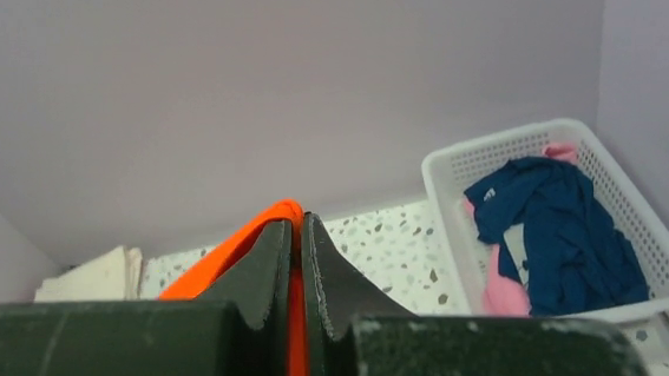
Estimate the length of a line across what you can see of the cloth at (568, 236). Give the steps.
True size ≈ 17.7 cm
Opposite edges: (504, 276), (607, 212)
Size in pixels = √((607 - 504)² + (276 - 212)²) = 121 px
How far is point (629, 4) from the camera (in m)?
0.58
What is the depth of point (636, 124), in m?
0.65
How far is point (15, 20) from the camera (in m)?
0.69
